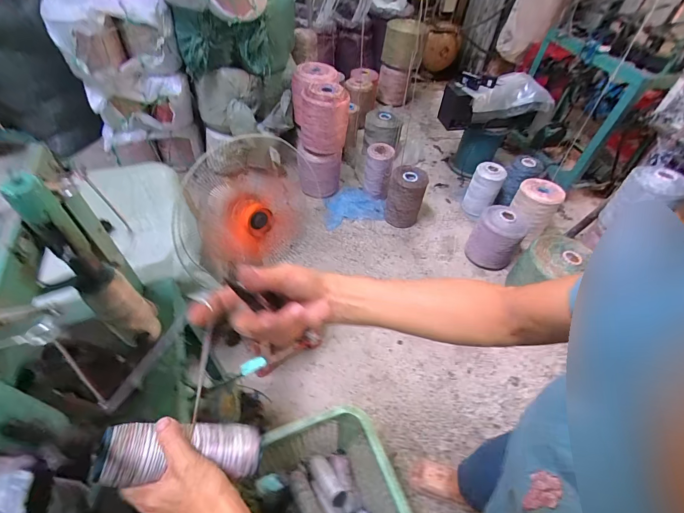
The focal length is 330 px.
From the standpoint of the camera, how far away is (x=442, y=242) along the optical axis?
64.94 inches

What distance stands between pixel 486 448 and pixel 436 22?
260.8cm

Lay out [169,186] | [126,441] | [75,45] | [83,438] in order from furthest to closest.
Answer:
[75,45]
[169,186]
[126,441]
[83,438]

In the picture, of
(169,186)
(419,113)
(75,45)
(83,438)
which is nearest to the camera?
(83,438)

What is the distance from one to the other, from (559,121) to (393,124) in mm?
954

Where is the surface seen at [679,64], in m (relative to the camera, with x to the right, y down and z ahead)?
(1.378, -0.784, 1.380)

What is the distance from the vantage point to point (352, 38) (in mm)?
2128

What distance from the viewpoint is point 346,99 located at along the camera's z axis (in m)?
1.443

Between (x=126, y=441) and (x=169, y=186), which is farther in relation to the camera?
(x=169, y=186)

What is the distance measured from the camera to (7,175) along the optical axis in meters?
0.358

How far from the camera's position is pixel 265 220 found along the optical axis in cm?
86.6

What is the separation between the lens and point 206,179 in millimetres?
1861

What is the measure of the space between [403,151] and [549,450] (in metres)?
1.907

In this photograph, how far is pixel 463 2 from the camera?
7.335 feet

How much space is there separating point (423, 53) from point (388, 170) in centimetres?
114.0

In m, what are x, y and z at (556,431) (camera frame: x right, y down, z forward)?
(0.167, 0.136, 0.261)

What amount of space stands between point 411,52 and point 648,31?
1.150 metres

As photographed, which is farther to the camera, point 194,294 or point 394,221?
point 394,221

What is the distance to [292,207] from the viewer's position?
169.3 centimetres

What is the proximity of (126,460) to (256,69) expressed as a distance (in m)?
1.613

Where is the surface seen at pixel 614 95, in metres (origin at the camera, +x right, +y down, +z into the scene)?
(1.307, -0.774, 1.619)

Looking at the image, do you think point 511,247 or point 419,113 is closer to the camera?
point 511,247

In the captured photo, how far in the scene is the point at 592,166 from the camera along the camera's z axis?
1.706m
